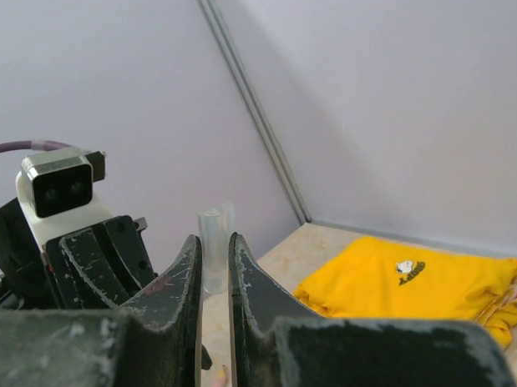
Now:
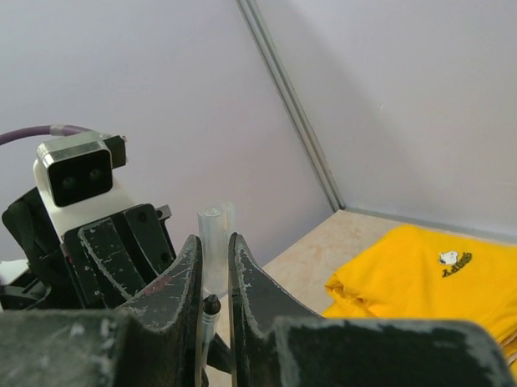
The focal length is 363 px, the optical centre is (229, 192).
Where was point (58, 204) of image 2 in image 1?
[39, 215]
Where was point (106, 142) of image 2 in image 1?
[87, 157]
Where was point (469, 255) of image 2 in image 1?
[423, 264]
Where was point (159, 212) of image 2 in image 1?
[136, 223]
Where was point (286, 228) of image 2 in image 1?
[254, 241]
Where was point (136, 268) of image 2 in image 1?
[115, 275]
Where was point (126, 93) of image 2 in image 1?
[97, 107]
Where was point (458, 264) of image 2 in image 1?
[412, 273]
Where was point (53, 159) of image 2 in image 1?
[37, 172]
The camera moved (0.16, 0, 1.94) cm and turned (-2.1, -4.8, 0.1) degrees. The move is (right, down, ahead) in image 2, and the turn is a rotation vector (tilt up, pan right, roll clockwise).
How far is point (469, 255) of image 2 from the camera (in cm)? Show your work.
Match in image 1: (423, 264)
Lens distortion: small
With the camera's turn undone = (423, 264) rotated by (2.1, 4.8, -0.1) degrees = (463, 253)
Shift in x = 463 − 469 = -6 px, too small to triangulate
Depth by eye ≈ 52.5 cm
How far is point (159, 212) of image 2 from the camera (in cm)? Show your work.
Match in image 1: (136, 223)
Lens distortion: small
With the camera's turn undone = (136, 223) rotated by (2.1, 4.8, -0.1) degrees = (168, 209)
Shift in x = 168 − 159 = 9 px, too small to triangulate
Depth by eye ≈ 27.6 cm
